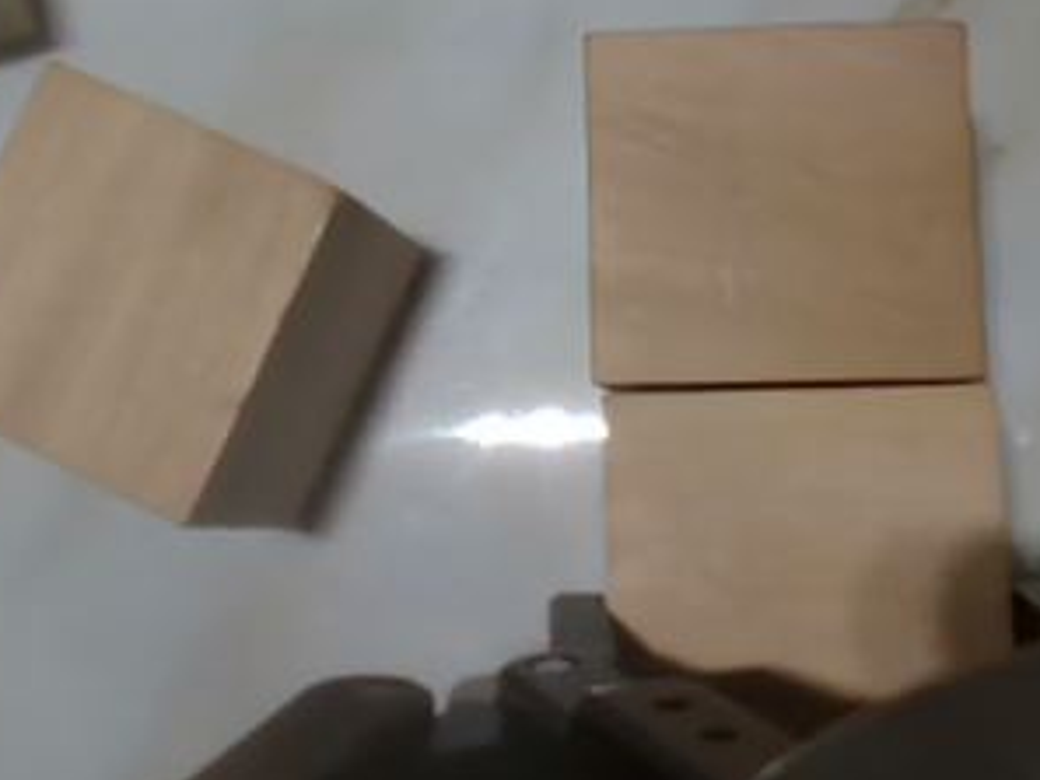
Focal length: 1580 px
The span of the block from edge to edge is 5 cm.
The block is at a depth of 20 cm.
